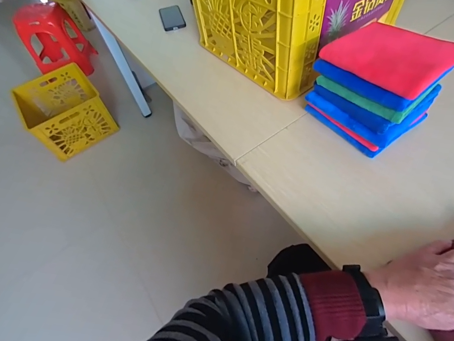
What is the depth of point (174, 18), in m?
0.918
